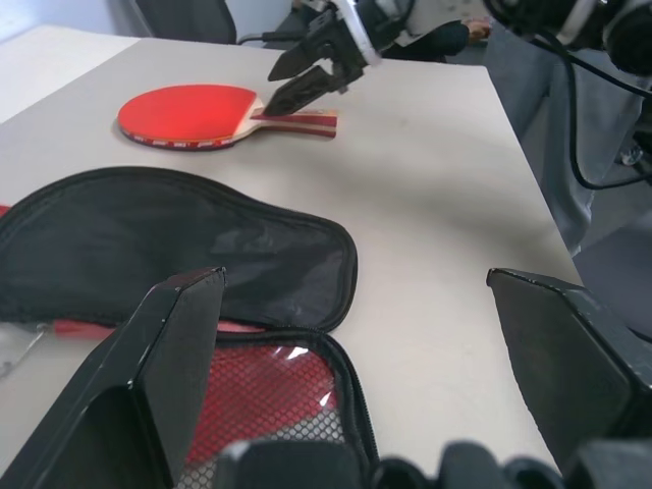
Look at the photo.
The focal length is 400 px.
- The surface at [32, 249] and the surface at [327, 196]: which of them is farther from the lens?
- the surface at [327, 196]
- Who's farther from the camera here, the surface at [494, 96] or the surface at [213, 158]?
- the surface at [494, 96]
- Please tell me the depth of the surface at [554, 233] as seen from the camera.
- 37.0 cm
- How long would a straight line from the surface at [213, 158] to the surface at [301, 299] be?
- 22.8 cm
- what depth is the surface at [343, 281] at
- 30.1 cm
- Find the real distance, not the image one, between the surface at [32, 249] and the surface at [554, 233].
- 44.4 cm
